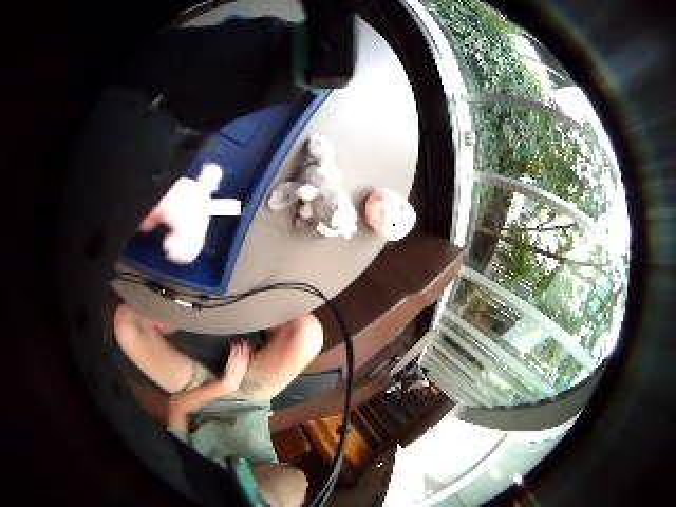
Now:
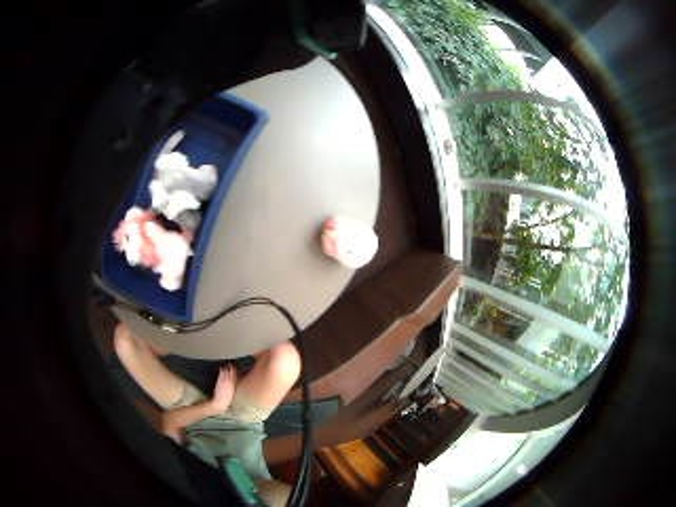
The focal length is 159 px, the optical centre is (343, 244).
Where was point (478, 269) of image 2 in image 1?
[475, 260]
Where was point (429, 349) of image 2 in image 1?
[419, 331]
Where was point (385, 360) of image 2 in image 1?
[384, 338]
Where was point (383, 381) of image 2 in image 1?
[374, 358]
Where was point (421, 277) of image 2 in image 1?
[427, 260]
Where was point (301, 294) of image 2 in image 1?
[335, 261]
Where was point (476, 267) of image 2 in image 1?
[473, 258]
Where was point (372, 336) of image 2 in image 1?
[380, 312]
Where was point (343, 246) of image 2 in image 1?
[389, 216]
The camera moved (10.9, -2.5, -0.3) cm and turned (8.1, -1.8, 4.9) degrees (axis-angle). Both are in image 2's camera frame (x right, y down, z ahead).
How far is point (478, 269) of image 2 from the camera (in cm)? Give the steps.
Match in image 1: (475, 260)
Lens distortion: too large to triangulate
Depth ≈ 140.8 cm
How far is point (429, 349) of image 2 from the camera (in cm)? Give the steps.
Match in image 1: (419, 331)
Lens distortion: too large to triangulate
Depth ≈ 249.8 cm
